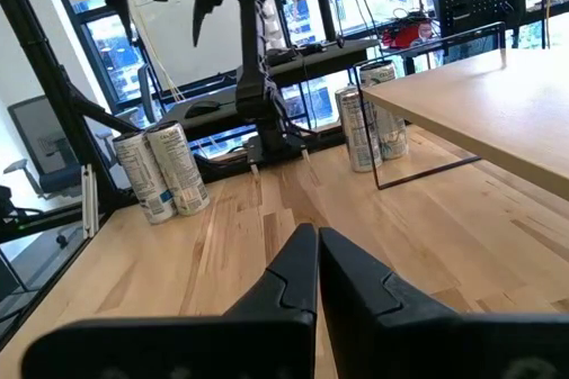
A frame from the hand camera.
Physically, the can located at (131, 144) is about sixteen centimetres in length.
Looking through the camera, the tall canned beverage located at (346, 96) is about fifty-six centimetres away.
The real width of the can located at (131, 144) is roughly five centimetres.
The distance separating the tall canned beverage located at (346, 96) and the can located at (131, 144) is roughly thirty-five centimetres.
